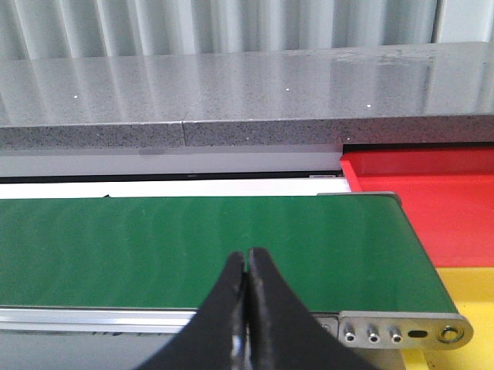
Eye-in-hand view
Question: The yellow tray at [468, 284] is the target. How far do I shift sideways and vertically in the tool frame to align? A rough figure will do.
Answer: Right by 19 centimetres; down by 13 centimetres.

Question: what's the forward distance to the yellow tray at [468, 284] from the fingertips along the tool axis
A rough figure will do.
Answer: About 17 centimetres.

